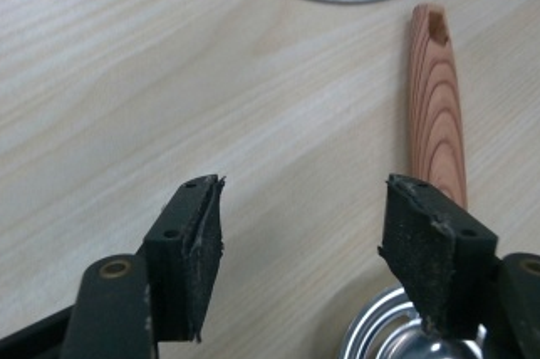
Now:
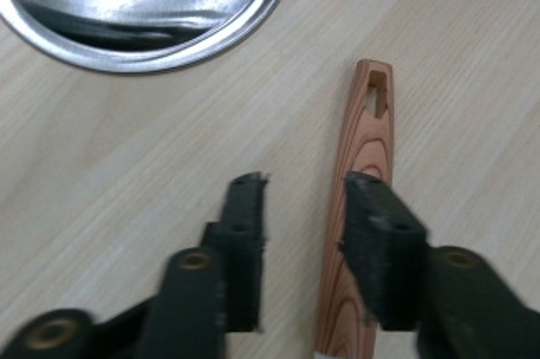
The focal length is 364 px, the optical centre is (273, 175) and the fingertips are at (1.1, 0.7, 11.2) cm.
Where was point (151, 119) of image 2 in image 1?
[315, 35]
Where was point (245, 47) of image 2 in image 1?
[399, 2]
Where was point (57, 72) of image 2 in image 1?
out of view
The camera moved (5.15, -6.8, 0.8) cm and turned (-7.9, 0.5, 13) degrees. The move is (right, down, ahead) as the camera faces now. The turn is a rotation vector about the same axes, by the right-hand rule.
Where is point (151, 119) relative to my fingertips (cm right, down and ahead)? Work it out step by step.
In image 1: (315, 35)
Lens distortion: small
With the camera's turn undone = (315, 35) rotated by (7.9, -0.5, -13) degrees = (274, -32)
Parallax in y = -32 - 119 = -151 px
Pixels from centre = -32 - 175 = -207 px
Depth = (focal length × move down - pixels from centre × move ahead) / parallax = (364 × (-6.8) - (-207) × 0.8) / (-151) = (-2475.2 - (-165.6)) / (-151) = -2309.6 / (-151) = 15.3 cm
Right of the camera = (x - centre x) × depth / focal length = (151 - 273) × 15.3 / 364 = -5.1 cm
Down from the camera = (y - centre y) × depth / focal length = (119 - 175) × 15.3 / 364 = -2.4 cm
From the fingertips = (right, down, depth) - fingertips = (-5.1, -2.4, 15.3) - (1.1, 0.7, 11.2) = (-6.2, -3.1, 4.1) cm
Is that point where the fingertips would close? no
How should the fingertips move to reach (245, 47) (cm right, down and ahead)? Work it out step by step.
In image 1: (399, 2)
Lens distortion: small
With the camera's turn undone = (399, 2) rotated by (7.9, -0.5, -13) degrees = (355, -90)
Parallax in y = -90 - 47 = -137 px
Pixels from centre = -90 - 175 = -265 px
Depth = (focal length × move down - pixels from centre × move ahead) / parallax = (364 × (-6.8) - (-265) × 0.8) / (-137) = (-2475.2 - (-212)) / (-137) = -2263.2 / (-137) = 16.5 cm
Right of the camera = (x - centre x) × depth / focal length = (245 - 273) × 16.5 / 364 = -1.3 cm
Down from the camera = (y - centre y) × depth / focal length = (47 - 175) × 16.5 / 364 = -5.8 cm
From the fingertips = (right, down, depth) - fingertips = (-1.3, -5.8, 16.5) - (1.1, 0.7, 11.2) = (-2.4, -6.5, 5.3) cm
Is that point where the fingertips would close? no
